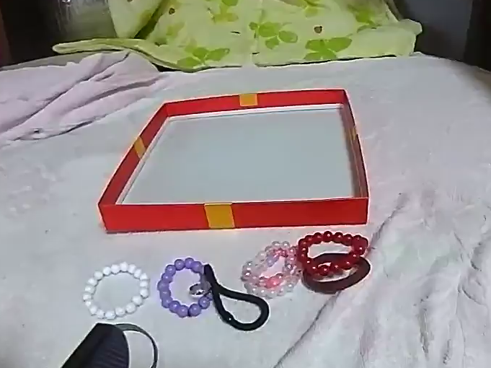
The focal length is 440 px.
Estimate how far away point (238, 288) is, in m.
0.35
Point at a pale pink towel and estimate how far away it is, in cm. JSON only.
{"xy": [42, 102], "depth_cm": 68.7}
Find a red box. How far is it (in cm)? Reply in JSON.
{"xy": [122, 218], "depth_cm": 40.3}
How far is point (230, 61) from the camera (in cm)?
84.7
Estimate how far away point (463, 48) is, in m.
1.22
